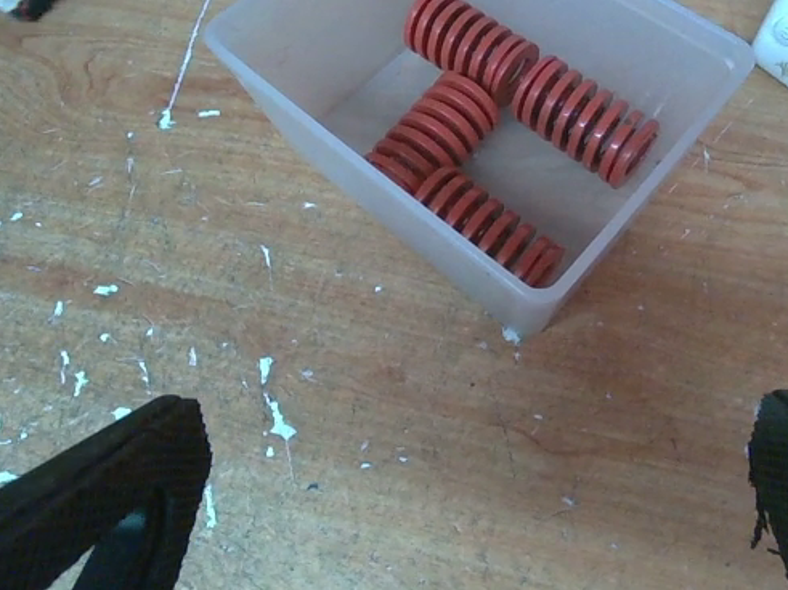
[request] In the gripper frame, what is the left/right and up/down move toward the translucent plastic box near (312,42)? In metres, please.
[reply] Left 0.065 m, up 0.022 m
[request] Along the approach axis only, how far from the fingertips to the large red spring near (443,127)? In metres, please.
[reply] 0.147 m
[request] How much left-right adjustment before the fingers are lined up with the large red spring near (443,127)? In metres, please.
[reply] Left 0.014 m
